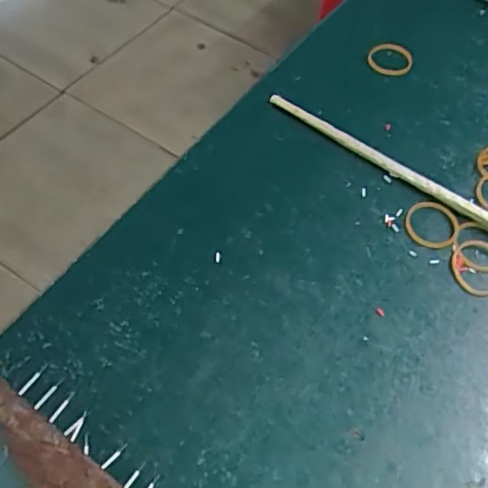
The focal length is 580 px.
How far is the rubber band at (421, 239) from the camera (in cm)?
31.1
